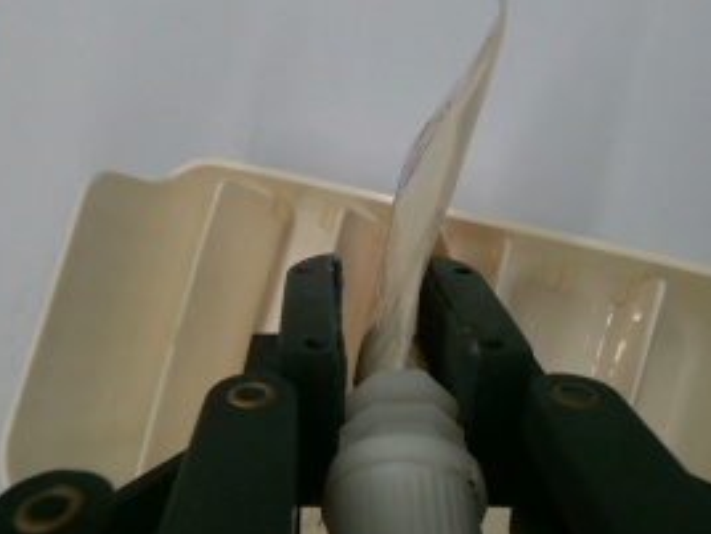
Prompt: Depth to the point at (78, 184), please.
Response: 30.5cm

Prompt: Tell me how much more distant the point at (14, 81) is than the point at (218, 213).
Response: 10.4cm

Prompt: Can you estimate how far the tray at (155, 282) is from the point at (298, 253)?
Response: 6.6cm

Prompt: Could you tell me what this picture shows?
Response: A dark gripper with a ribbed whitish part between its fingers is pinching a thin, pale, flat item over a cream container with raised dividers, on a plain light surface.

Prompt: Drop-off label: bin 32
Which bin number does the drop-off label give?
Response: The label gives bin 32.

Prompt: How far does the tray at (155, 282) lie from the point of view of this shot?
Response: 23.6cm

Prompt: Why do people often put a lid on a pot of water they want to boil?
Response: To trap heat so it boils faster

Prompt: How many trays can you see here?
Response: There is one tray.

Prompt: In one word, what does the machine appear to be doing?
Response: Grasping

